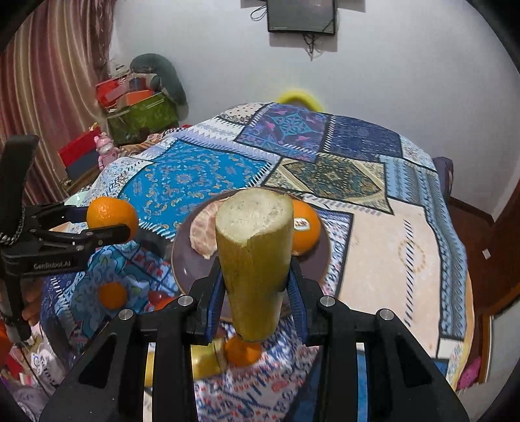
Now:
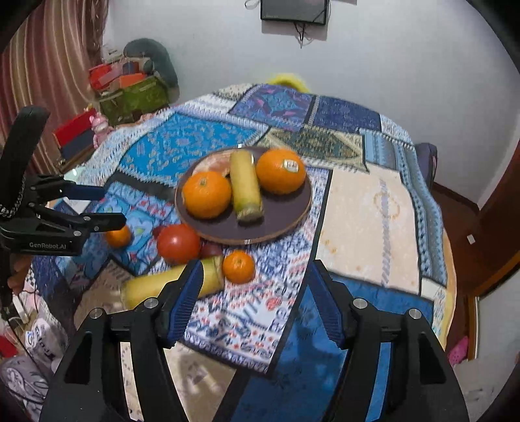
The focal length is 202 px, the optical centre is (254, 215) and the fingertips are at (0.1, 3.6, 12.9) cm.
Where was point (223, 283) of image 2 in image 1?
[225, 365]
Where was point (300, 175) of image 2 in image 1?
[312, 233]
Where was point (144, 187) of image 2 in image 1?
[140, 237]
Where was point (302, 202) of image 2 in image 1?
[318, 264]
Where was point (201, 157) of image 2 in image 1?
[203, 201]
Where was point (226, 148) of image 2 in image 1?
[231, 190]
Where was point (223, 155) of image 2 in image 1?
[225, 202]
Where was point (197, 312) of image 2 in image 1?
[198, 391]
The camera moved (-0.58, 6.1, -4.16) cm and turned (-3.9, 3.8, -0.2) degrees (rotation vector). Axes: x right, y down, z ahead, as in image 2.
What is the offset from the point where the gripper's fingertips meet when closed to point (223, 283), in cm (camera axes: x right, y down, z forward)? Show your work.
Match in image 1: (225, 365)
Lens distortion: too large to triangulate
Estimated depth: about 19.6 cm
Right of the camera: about -3.1 cm
Down from the camera: about 6.9 cm
From the fingertips = (right, down, depth) - fingertips = (-3.1, 6.9, 19.6) - (0.1, 3.6, 12.9) = (-3.2, 3.3, 6.7) cm
Between the fingers? no
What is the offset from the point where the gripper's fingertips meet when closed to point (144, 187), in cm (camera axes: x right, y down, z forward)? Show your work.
Match in image 1: (140, 237)
Lens distortion: too large to triangulate
Estimated depth: about 30.1 cm
Right of the camera: about -18.5 cm
Down from the camera: about -4.7 cm
From the fingertips = (right, down, depth) - fingertips = (-18.5, -4.7, 30.1) - (0.1, 3.6, 12.9) = (-18.6, -8.3, 17.2) cm
Between the fingers? no
